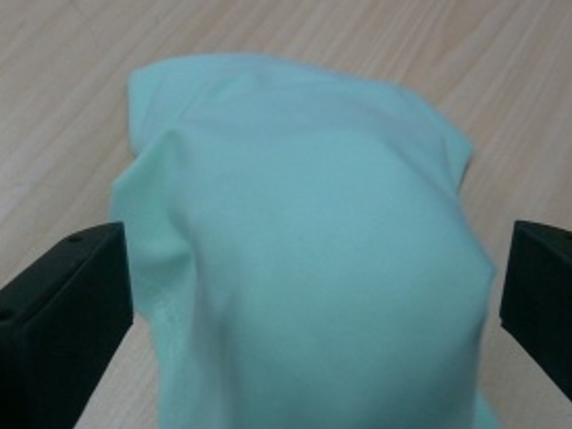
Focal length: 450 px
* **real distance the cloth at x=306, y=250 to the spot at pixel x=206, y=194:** 3.4 centimetres
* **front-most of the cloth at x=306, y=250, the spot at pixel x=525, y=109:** the cloth at x=306, y=250
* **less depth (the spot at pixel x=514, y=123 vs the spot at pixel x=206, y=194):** the spot at pixel x=206, y=194
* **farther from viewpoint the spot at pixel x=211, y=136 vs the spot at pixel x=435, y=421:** the spot at pixel x=211, y=136
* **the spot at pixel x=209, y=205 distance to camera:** 11.6 centimetres
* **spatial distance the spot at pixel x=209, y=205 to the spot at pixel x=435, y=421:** 7.0 centimetres
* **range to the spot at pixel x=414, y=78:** 18.9 centimetres
